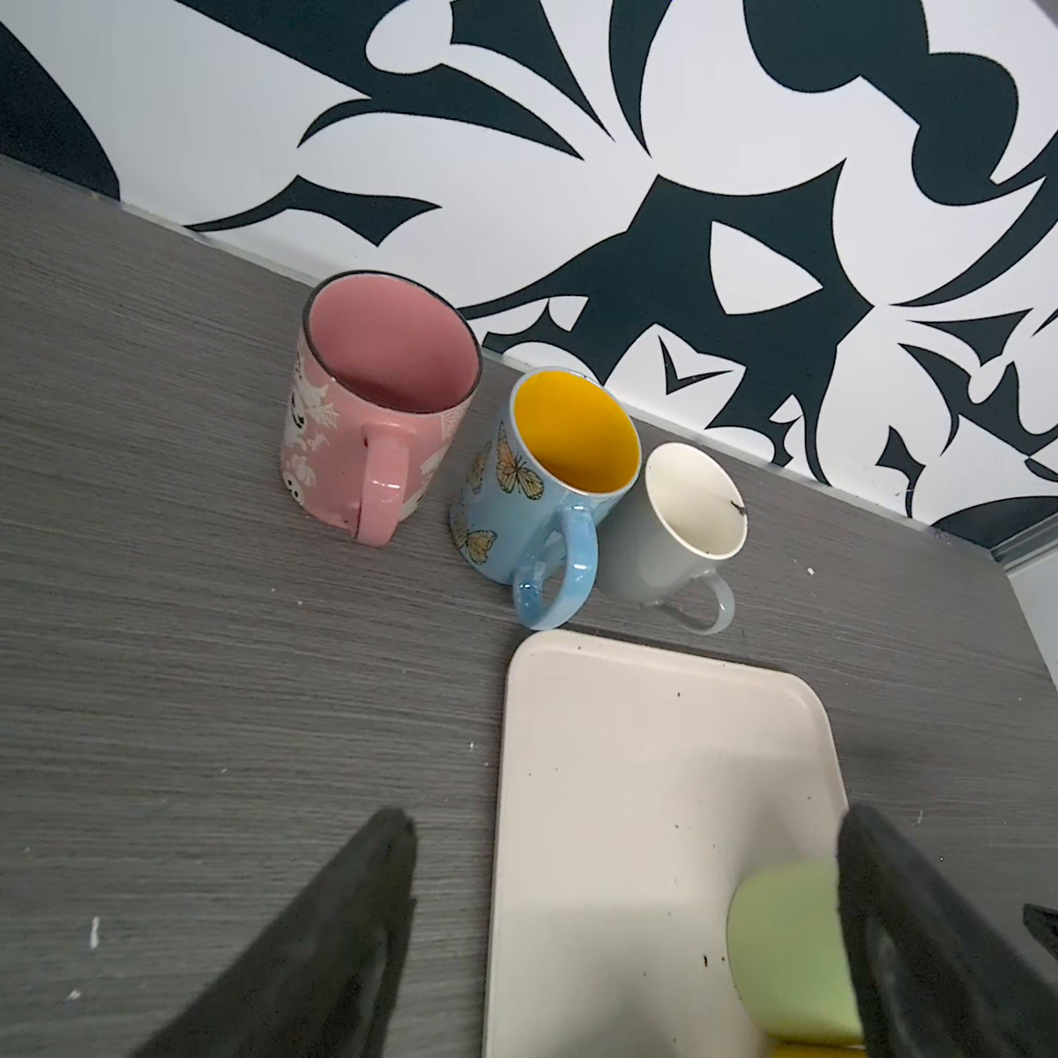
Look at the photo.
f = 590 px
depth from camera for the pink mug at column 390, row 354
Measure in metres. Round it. About 0.34 metres.
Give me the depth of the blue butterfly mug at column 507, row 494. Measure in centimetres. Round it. About 33 centimetres.
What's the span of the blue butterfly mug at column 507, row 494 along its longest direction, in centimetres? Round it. About 13 centimetres.
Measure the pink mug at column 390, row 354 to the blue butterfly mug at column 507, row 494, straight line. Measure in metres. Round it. About 0.10 metres.
